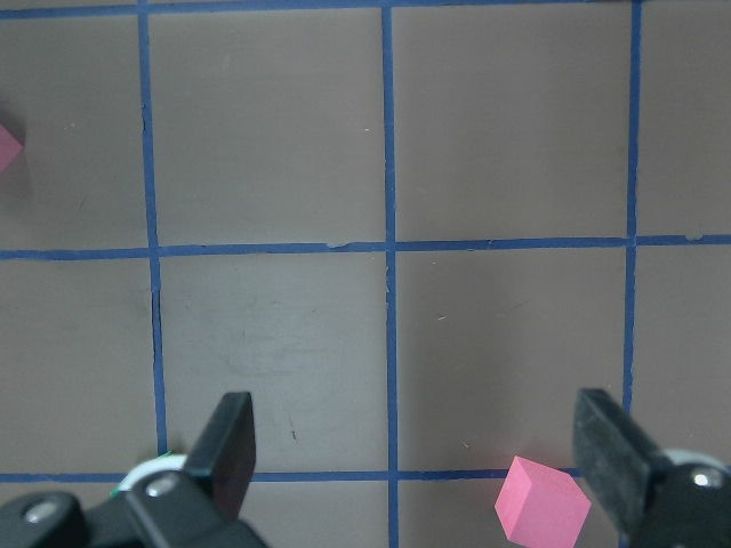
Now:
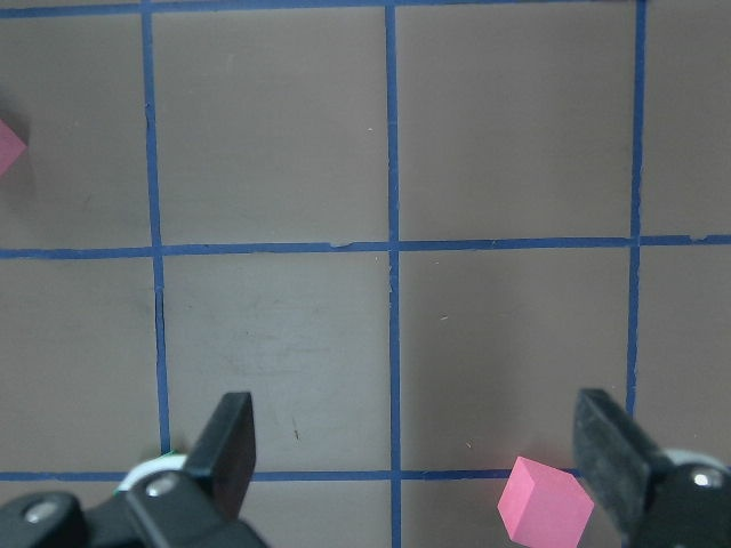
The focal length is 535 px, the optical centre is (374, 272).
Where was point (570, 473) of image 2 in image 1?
[567, 473]
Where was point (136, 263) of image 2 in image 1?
[133, 264]
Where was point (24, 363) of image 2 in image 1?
[21, 364]
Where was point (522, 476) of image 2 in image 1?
[519, 476]
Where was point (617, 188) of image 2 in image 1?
[613, 189]
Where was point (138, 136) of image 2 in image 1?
[135, 137]
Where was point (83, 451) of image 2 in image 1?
[80, 452]
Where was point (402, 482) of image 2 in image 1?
[400, 482]
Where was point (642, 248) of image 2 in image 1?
[638, 248]
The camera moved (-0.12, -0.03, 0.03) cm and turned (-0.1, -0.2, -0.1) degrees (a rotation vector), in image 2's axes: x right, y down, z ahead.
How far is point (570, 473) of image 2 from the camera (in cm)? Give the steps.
In image 1: (567, 473)
Lens distortion: small
Corrected for the turn = (567, 473) rotated by (0.1, 0.2, 0.1) degrees = (569, 473)
Parallax in x = 569 − 570 = -1 px, too small to triangulate
Estimated depth ≈ 54.4 cm
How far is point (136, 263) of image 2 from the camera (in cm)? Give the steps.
In image 1: (133, 264)
Lens distortion: small
Corrected for the turn = (133, 264) rotated by (0.1, 0.2, 0.1) degrees = (135, 263)
Parallax in x = 135 − 136 = -1 px, too small to triangulate
Estimated depth ≈ 53.6 cm
